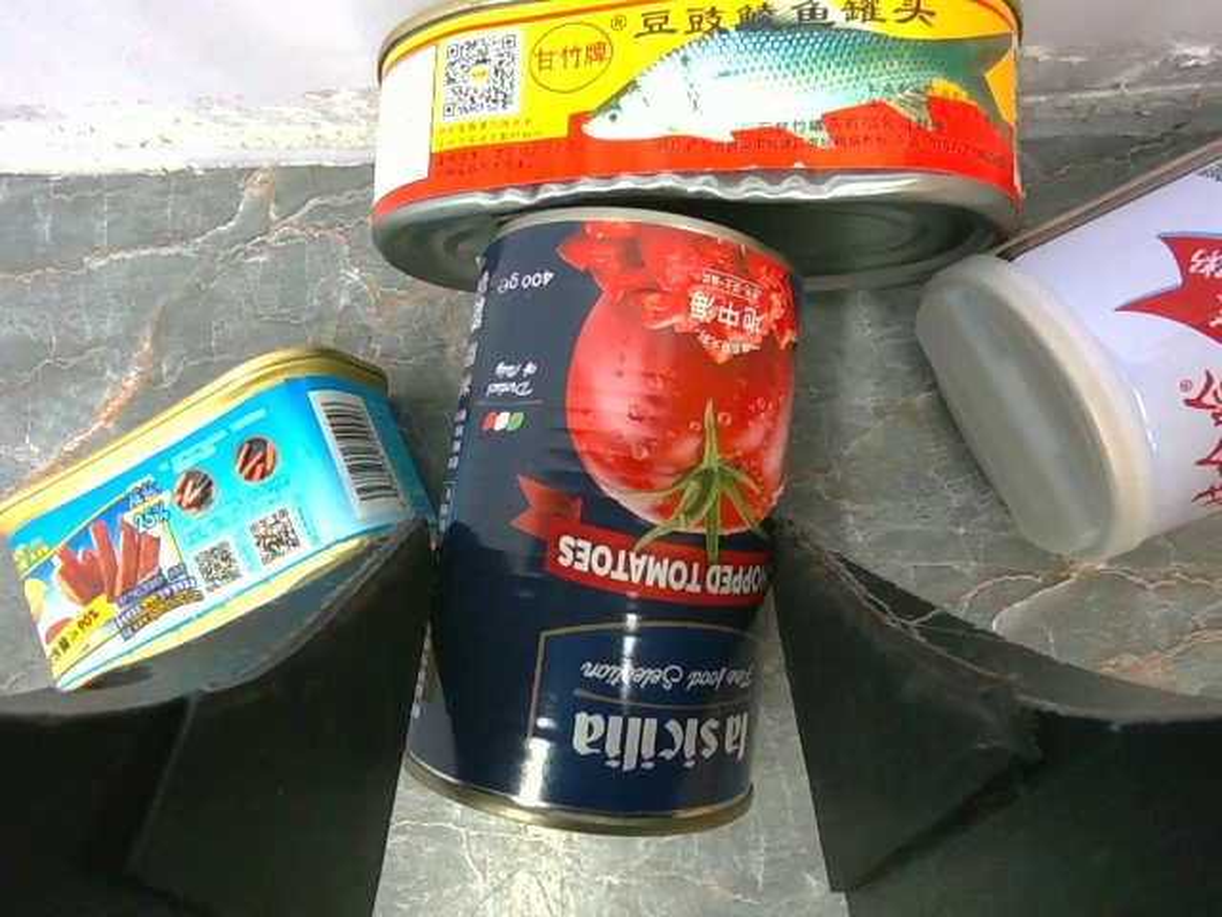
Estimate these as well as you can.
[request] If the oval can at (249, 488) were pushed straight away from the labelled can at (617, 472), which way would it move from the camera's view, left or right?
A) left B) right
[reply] A)
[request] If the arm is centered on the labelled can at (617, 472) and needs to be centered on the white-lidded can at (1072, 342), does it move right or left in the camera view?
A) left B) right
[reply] B)
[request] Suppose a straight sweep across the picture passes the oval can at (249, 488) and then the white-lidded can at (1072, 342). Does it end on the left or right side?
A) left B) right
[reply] B)
